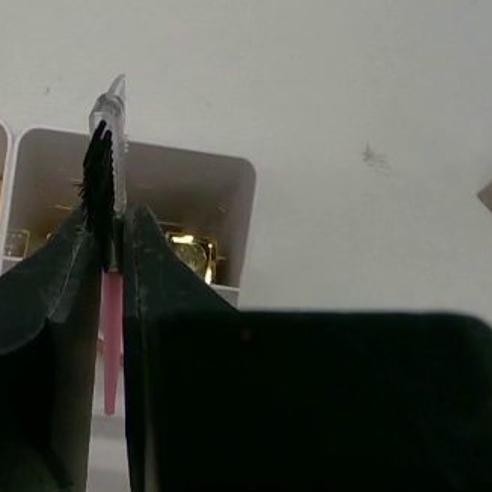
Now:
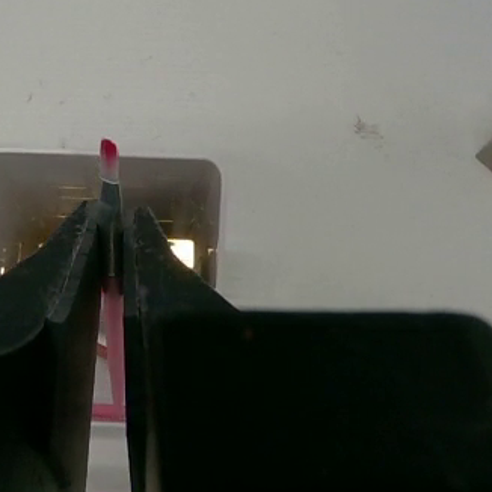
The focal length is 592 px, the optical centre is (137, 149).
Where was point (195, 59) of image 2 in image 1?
[214, 72]
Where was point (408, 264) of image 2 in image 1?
[406, 293]
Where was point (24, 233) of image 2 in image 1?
[37, 222]
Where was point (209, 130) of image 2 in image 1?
[222, 142]
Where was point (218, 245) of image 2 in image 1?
[246, 244]
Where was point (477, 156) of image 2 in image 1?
[478, 195]
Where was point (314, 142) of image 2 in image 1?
[324, 165]
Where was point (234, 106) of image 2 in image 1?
[249, 121]
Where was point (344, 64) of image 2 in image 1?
[358, 93]
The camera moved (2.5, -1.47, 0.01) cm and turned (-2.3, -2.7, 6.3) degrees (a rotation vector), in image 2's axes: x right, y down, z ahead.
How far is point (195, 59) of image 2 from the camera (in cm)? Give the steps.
In image 1: (214, 72)
Lens distortion: small
Without the rotation = (214, 72) rotated by (2.3, 2.7, -6.3) degrees = (233, 37)
Disparity in x = 233 - 195 = 38 px
Pixels from centre = 233 - 137 = 96 px
Depth = (focal length · move right - pixels from centre · move ahead) / disparity = (592 · 2.5 - 96 · 0.01) / 38 = (1480 - 0.96) / 38 = 1479.04 / 38 = 38.9 cm
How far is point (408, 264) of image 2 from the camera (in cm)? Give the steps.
In image 1: (406, 293)
Lens distortion: small
Without the rotation = (406, 293) rotated by (2.3, 2.7, -6.3) degrees = (451, 239)
Disparity in x = 451 - 408 = 43 px
Pixels from centre = 451 - 137 = 314 px
Depth = (focal length · move right - pixels from centre · move ahead) / disparity = (592 · 2.5 - 314 · 0.01) / 43 = (1480 - 3.14) / 43 = 1476.86 / 43 = 34.3 cm
